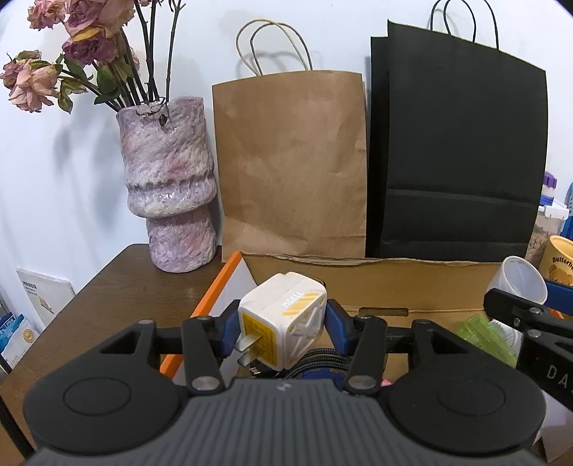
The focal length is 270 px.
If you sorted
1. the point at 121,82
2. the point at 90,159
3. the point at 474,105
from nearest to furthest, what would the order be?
the point at 474,105, the point at 121,82, the point at 90,159

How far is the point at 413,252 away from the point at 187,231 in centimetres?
30.1

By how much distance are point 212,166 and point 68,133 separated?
394mm

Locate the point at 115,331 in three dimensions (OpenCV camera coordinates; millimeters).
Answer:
(-202, 110, 258)

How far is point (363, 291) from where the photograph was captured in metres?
0.28

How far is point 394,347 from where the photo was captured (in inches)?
3.68

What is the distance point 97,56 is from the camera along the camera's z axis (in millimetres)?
178

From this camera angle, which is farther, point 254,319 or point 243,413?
point 254,319

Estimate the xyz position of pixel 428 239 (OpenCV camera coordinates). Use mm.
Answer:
(178, 0, 301)

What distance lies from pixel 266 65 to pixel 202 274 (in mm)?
321

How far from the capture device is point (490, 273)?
24.0 cm

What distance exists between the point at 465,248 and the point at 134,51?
608mm

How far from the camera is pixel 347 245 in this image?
0.35 m

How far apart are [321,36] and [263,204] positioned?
0.870 ft

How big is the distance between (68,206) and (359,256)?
2.101 feet

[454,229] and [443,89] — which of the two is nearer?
[443,89]

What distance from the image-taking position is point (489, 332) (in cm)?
19.6

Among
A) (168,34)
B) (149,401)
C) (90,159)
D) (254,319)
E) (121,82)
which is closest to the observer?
(149,401)

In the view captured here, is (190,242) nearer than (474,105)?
No

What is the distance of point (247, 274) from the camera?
0.910 feet

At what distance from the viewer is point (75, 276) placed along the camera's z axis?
0.58 metres

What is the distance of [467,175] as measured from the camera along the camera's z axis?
261 mm

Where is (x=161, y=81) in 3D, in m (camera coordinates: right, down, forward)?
(-0.204, -0.259, 0.350)
